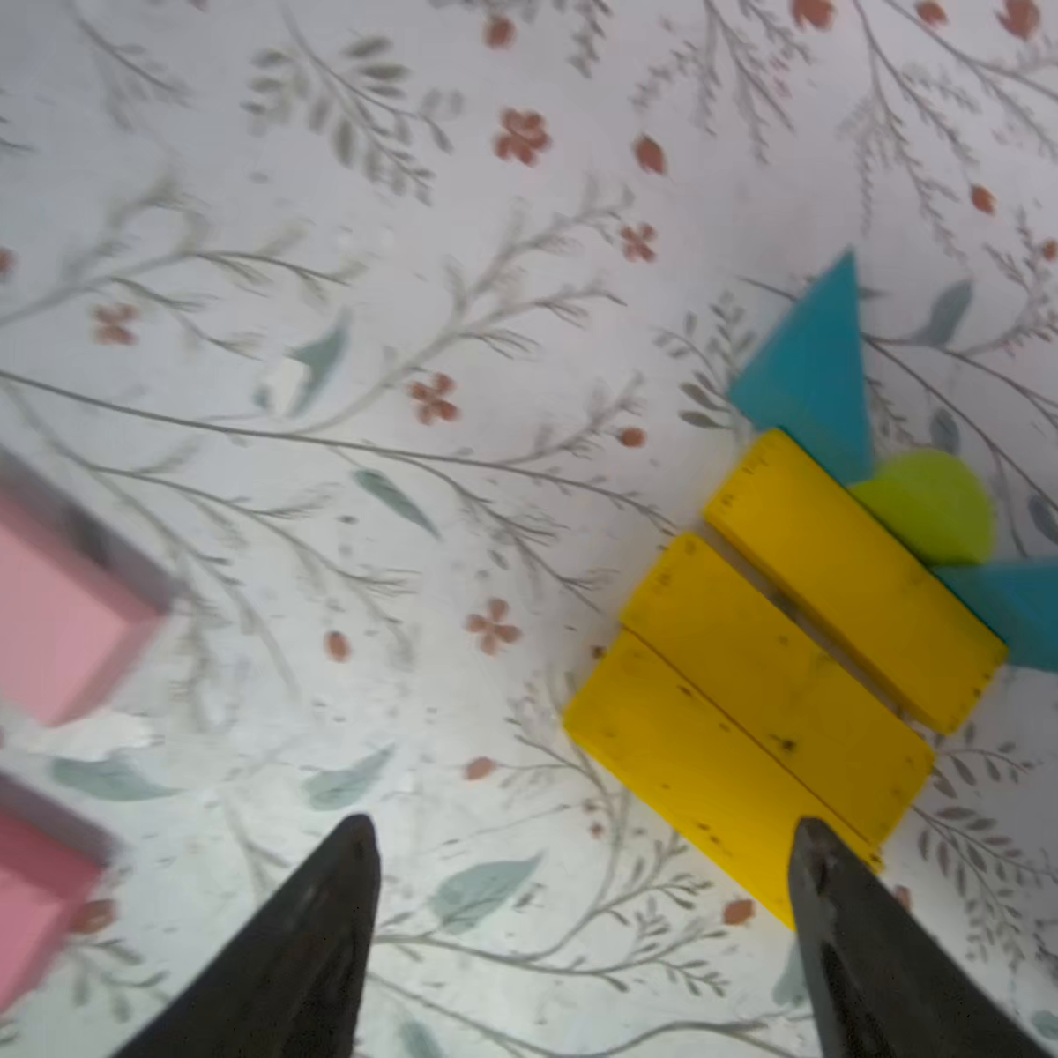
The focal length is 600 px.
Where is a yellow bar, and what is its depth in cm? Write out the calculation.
Position in the image: (794, 523)
Edges: (737, 468), (976, 700)
Apparent size = sqrt((976 - 737)^2 + (700 - 468)^2) = 333 px
True size: about 9.1 cm
Depth = focal length * true size / apparent size = 600 * 9.1 / 333 = 16.4 cm
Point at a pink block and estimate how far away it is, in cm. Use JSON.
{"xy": [12, 604], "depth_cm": 14.1}
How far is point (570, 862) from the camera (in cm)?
16.5
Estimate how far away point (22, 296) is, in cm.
16.0
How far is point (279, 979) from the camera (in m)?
0.067
